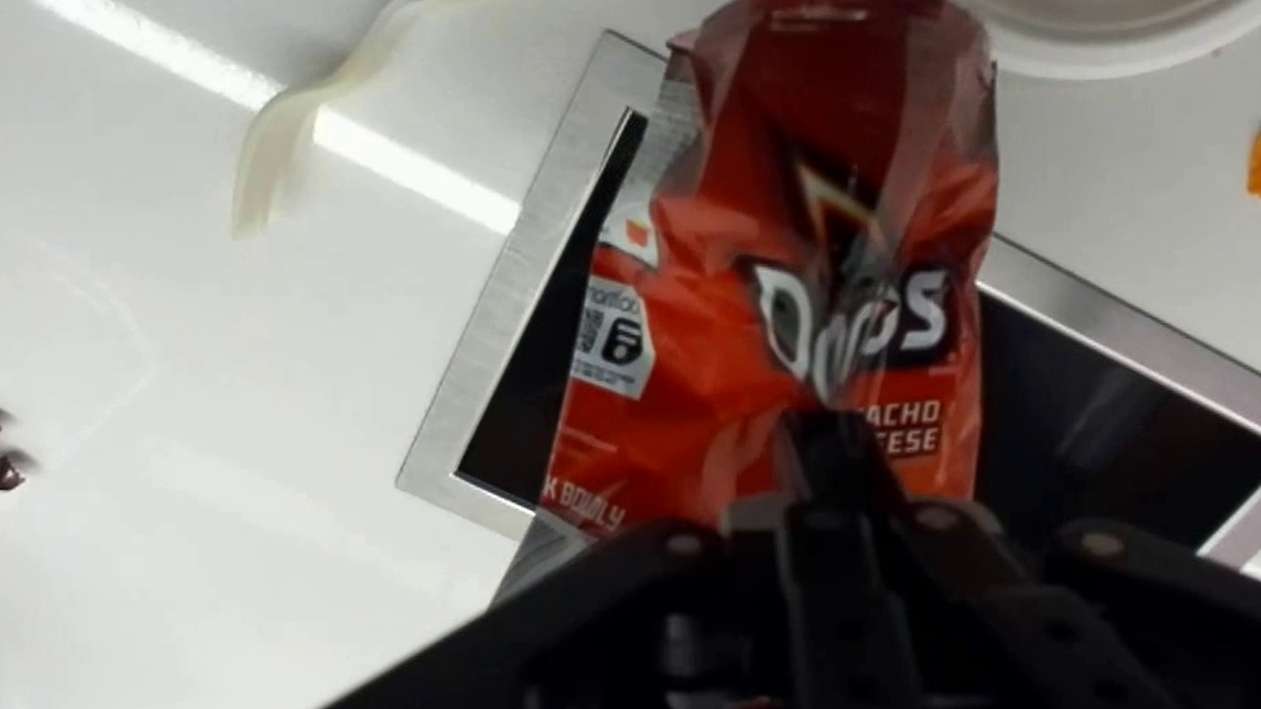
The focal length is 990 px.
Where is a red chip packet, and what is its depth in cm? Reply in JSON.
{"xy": [789, 252], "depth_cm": 15.5}
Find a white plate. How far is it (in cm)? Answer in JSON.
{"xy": [1096, 8], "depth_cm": 27.6}
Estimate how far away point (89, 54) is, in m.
0.313
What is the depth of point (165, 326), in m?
0.356
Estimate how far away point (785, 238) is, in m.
0.155
